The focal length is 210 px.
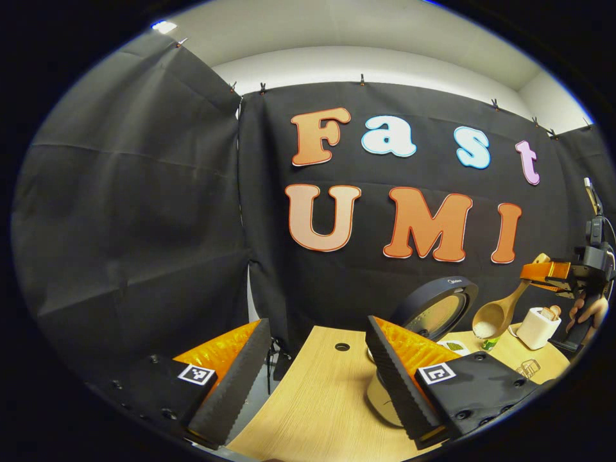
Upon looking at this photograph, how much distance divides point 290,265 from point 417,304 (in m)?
0.75

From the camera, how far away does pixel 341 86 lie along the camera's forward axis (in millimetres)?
775

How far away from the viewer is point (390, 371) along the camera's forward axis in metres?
0.08

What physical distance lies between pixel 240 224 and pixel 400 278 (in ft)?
2.54

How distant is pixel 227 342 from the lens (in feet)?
0.34

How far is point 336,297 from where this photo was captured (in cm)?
88.4

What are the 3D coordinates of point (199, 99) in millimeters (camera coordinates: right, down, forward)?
(-456, -623, 594)

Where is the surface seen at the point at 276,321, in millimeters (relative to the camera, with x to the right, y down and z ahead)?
(-182, 573, 1040)

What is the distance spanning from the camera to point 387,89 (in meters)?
0.71

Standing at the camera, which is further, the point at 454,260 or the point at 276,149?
the point at 276,149

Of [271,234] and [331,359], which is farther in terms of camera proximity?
[271,234]

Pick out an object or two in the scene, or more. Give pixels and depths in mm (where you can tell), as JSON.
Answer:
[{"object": "dark round-lidded rice cooker", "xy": [439, 307], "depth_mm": 331}, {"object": "light wooden desk", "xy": [321, 410]}]

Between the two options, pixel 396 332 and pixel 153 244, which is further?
pixel 153 244

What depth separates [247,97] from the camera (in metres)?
0.91

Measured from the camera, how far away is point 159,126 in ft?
1.46

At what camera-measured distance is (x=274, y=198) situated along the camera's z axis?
0.95 meters

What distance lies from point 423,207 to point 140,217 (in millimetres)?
956

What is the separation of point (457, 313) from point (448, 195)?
543 millimetres
